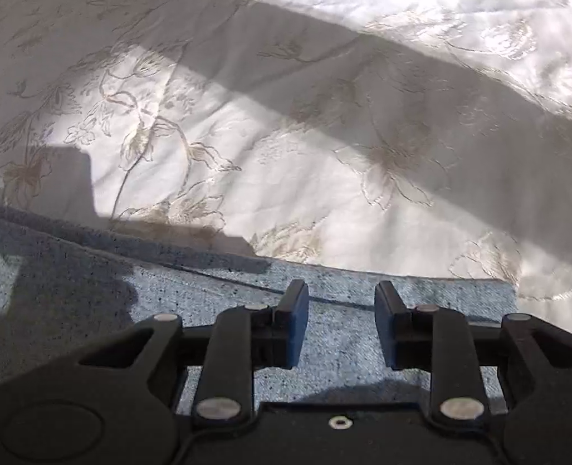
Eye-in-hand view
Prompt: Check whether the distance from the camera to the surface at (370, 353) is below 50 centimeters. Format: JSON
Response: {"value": true}

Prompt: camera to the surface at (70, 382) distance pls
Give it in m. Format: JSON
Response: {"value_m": 0.063}

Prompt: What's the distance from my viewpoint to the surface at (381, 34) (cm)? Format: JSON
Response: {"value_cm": 32.5}

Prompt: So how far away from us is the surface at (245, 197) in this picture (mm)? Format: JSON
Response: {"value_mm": 269}

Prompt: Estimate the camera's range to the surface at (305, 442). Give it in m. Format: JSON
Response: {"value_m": 0.055}

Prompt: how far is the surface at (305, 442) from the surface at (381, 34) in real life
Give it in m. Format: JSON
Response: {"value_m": 0.345}

